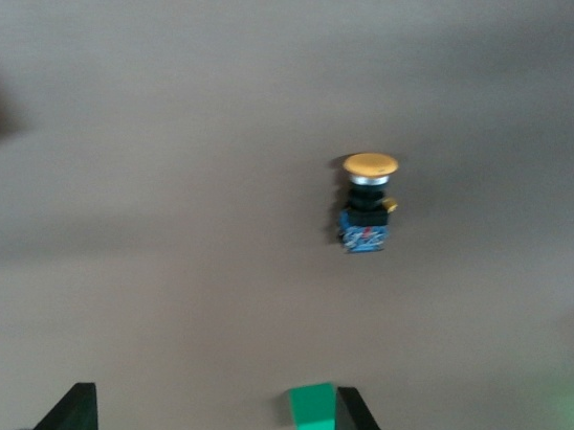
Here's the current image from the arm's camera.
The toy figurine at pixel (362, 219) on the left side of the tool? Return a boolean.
False
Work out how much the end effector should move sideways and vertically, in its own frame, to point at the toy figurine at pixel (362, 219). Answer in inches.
Move the gripper 4.3 inches to the right and 3.0 inches up.
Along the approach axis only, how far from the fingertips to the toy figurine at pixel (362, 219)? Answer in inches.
6.9 inches along the approach axis.
